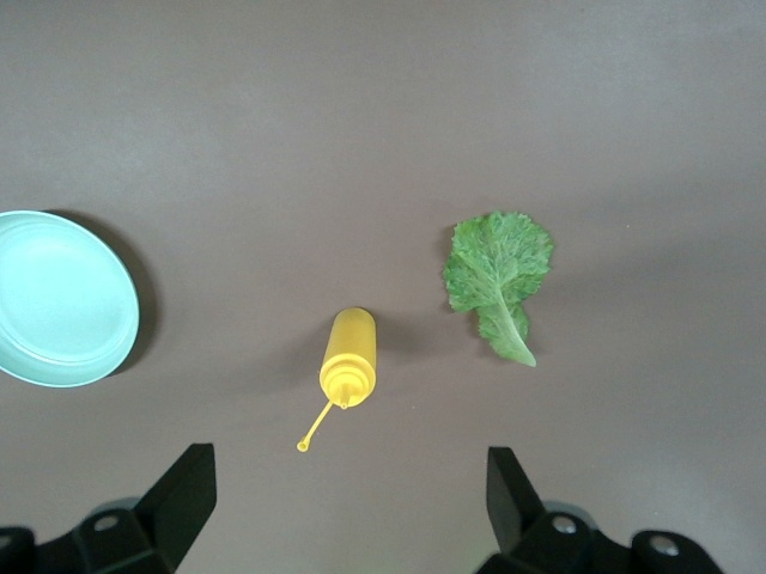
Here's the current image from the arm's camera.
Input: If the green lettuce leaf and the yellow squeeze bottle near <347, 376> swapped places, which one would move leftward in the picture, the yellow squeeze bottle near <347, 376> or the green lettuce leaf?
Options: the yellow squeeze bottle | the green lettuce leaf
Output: the green lettuce leaf
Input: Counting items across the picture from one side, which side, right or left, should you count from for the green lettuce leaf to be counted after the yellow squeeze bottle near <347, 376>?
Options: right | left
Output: left
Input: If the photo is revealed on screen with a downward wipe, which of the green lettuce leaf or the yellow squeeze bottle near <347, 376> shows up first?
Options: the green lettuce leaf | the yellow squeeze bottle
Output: the green lettuce leaf
